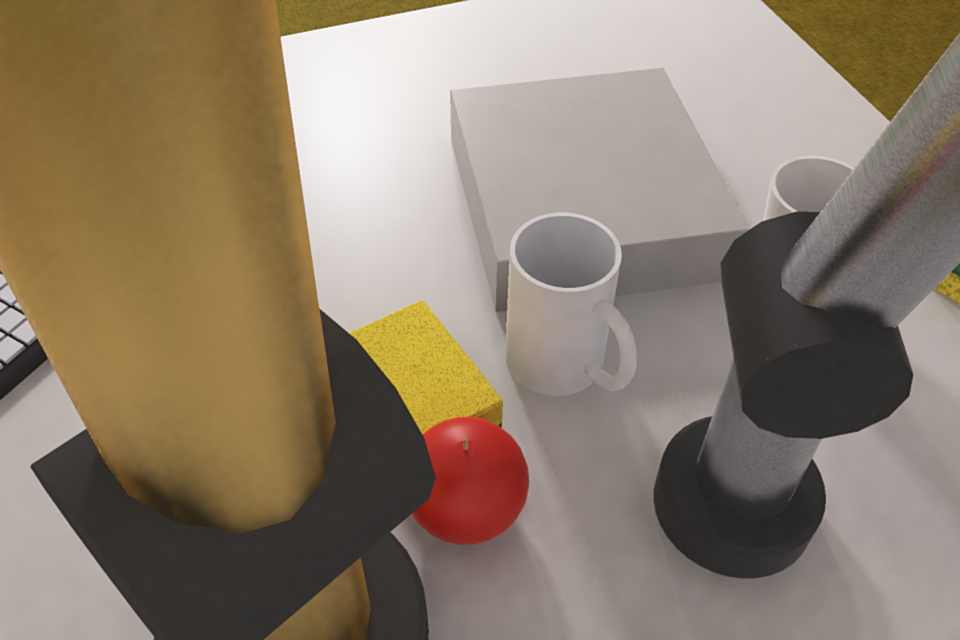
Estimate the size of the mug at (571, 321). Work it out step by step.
Real size ≈ 12.3 cm
Opposite edges: (571, 213), (571, 394)
Size in the image = 394 - 213 = 181 px
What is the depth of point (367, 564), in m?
0.511
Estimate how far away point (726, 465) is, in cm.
50.5
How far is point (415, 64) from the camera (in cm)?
88.2
